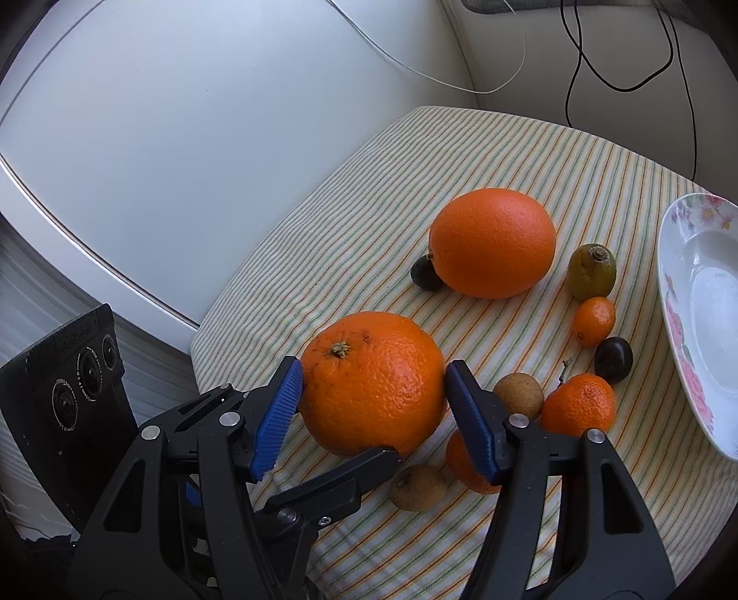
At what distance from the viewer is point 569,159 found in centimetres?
18.5

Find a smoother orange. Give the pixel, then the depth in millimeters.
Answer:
(492, 243), 130 millimeters

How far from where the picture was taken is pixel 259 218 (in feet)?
1.040

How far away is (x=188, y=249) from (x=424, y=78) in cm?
41.7

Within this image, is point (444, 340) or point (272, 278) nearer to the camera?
point (444, 340)

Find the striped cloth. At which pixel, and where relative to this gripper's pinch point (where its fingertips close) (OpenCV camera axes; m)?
(369, 208), offset (-0.002, -0.117, 0.134)

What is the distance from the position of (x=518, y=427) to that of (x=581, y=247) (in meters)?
0.114

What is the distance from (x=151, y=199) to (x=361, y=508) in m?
0.328

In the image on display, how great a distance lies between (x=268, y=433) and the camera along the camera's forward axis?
7.5cm

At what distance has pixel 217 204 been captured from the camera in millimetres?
274

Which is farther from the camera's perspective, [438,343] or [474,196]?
[438,343]

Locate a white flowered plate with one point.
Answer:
(683,323)

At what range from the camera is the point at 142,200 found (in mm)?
213

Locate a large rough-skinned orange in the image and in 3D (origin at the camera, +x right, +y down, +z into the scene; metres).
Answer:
(369, 383), at (0.000, 0.034, 0.104)

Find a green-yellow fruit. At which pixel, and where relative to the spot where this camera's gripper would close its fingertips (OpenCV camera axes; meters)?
(592, 271), offset (0.117, -0.048, -0.012)

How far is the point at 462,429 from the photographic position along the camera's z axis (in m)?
0.089

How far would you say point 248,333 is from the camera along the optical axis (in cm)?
24.2

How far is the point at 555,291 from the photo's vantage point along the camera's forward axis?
147mm

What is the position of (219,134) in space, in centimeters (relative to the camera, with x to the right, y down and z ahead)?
(-16.1, -16.9, 23.7)

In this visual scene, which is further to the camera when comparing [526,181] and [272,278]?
[272,278]

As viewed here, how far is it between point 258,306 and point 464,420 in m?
0.219

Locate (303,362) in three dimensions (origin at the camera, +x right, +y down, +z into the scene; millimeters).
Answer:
(-31, 32, 125)

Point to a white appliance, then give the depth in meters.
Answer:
(185, 139), 0.215 meters
